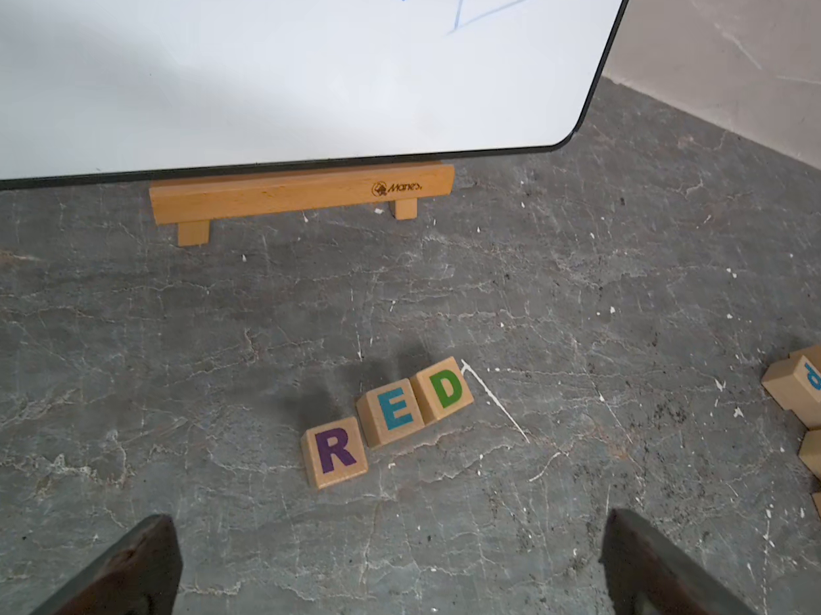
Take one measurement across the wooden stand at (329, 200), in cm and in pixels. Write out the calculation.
Real size ≈ 18.6 cm
Opposite edges: (154, 214), (449, 192)
Size in pixels = √((449 - 154)² + (214 - 192)²) = 296 px
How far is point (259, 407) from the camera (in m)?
0.267
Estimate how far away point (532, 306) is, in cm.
35.6
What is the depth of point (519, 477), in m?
0.297
